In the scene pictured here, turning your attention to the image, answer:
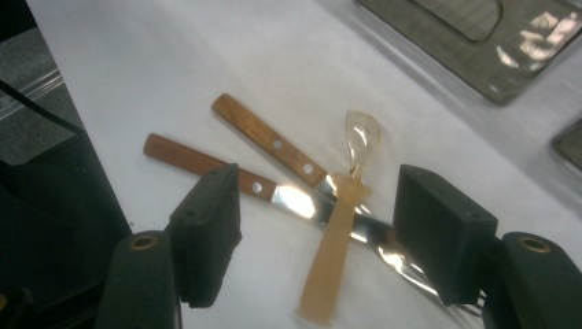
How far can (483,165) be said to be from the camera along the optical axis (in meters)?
0.185

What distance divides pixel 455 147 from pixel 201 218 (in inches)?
7.00

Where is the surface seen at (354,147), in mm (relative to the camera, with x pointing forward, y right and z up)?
(193, 41, 11)

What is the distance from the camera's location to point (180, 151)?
0.197 metres

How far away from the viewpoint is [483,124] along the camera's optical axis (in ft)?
0.643

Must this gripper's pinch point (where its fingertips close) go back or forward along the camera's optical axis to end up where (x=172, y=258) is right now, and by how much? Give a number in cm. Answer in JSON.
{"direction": "back", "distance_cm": 4.9}

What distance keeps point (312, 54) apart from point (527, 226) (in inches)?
7.16

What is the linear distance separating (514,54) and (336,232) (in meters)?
0.140

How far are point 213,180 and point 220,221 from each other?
1.6 cm

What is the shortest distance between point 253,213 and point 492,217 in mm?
140

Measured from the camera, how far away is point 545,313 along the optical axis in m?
0.048

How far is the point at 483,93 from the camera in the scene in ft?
0.650

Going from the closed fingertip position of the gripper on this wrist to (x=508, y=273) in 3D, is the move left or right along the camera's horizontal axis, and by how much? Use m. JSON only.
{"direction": "right", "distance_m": 0.035}

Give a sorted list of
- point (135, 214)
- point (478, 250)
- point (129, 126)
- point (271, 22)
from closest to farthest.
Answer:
point (478, 250)
point (135, 214)
point (129, 126)
point (271, 22)

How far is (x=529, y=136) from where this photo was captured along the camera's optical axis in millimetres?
189

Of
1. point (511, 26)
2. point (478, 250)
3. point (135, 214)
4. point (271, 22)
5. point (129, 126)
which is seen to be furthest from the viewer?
point (271, 22)

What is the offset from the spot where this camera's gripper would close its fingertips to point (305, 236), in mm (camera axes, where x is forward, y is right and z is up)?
(67, 0, -37)

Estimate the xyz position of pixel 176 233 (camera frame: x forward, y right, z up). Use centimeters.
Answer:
(6.9, -2.6, -1.6)

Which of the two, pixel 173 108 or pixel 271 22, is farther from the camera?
pixel 271 22

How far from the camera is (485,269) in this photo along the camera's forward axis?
7.0 centimetres

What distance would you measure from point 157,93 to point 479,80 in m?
0.232

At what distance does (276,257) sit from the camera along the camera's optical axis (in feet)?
0.580

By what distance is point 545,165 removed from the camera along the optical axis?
18.1 cm

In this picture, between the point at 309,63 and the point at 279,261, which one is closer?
the point at 279,261

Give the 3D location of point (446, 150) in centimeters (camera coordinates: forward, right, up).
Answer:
(19.2, 10.1, 0.9)

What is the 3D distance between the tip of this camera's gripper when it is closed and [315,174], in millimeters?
69

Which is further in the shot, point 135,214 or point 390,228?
point 135,214
